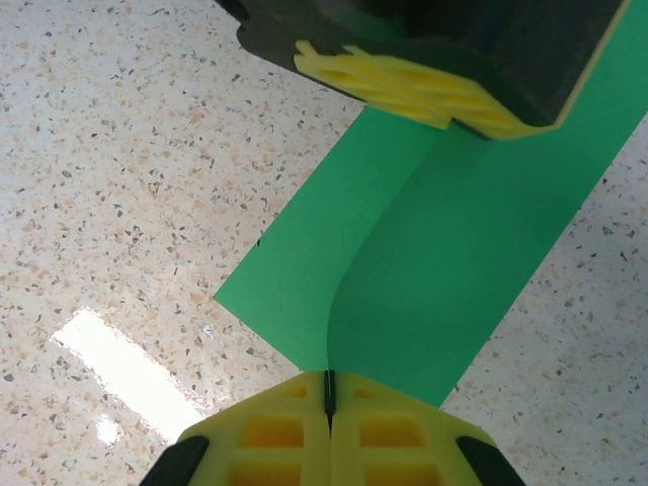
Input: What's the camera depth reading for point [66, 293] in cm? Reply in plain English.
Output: 15.9 cm from the camera.
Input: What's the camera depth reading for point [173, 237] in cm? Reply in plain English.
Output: 16.2 cm from the camera.
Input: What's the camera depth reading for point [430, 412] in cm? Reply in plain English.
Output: 7.0 cm from the camera.
